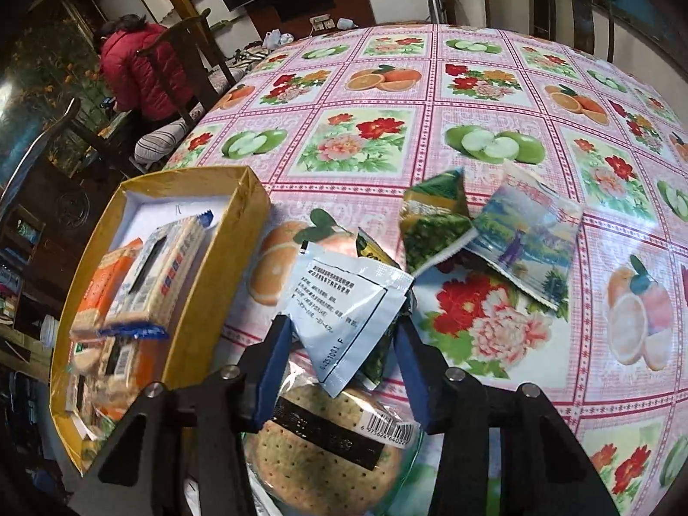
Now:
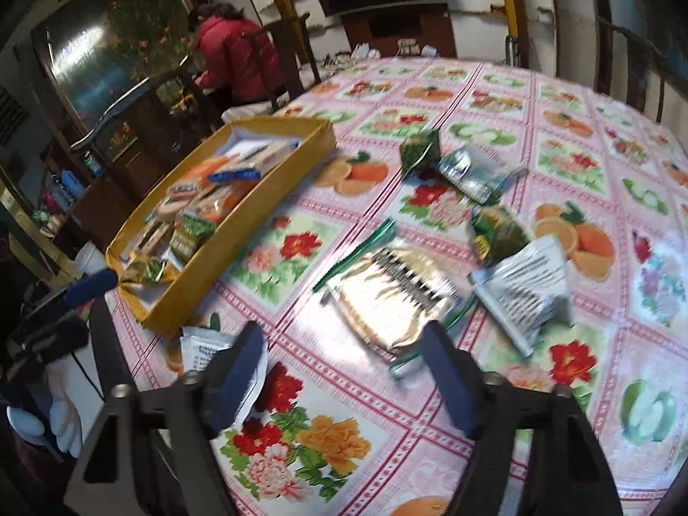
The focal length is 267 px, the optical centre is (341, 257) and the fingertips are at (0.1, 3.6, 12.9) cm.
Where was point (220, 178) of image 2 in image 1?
[114, 333]
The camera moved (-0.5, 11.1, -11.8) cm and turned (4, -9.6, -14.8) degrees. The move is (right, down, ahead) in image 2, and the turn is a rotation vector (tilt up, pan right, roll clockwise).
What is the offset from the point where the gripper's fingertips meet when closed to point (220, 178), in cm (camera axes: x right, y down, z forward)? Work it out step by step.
Match in image 1: (114, 333)
Lens distortion: too large to triangulate
Depth by eye ~ 27.0 cm
Right of the camera ~ -13.7 cm
Down from the camera ~ -8.9 cm
From the fingertips = (right, down, depth) - fingertips = (-13.7, -8.9, 27.0) - (0.1, 3.6, 12.9) = (-13.8, -12.5, 14.1) cm
Would closing now pinch that exact spot? no
